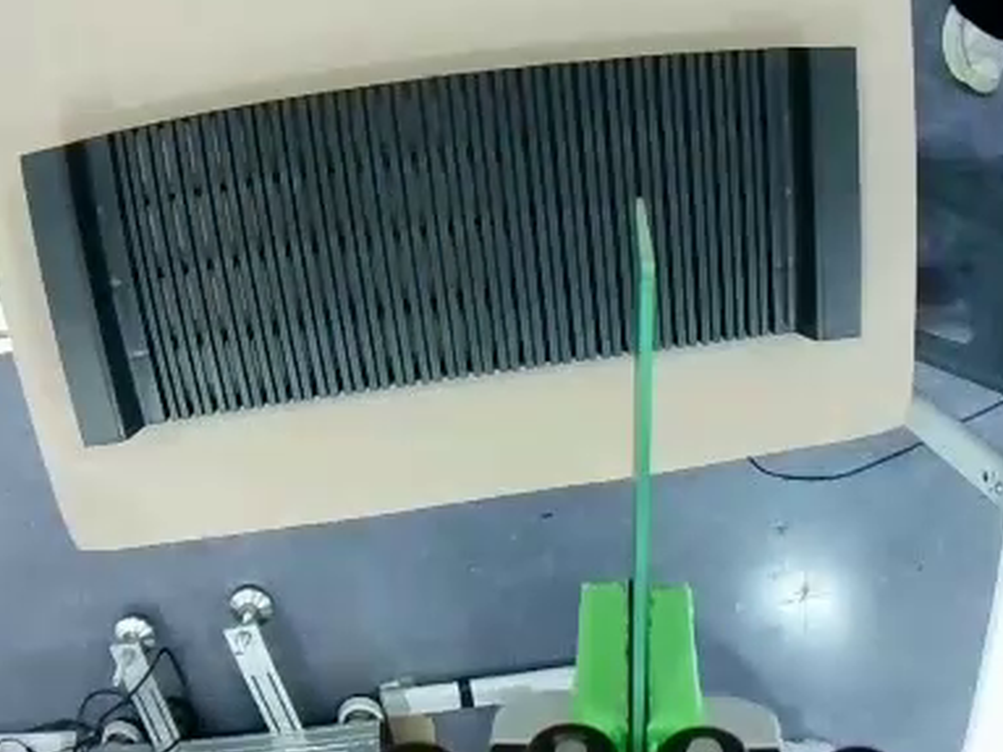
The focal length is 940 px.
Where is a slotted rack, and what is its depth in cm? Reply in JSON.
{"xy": [441, 247], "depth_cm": 53.0}
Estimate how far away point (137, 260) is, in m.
0.49
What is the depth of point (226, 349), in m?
0.52
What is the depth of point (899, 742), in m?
2.02
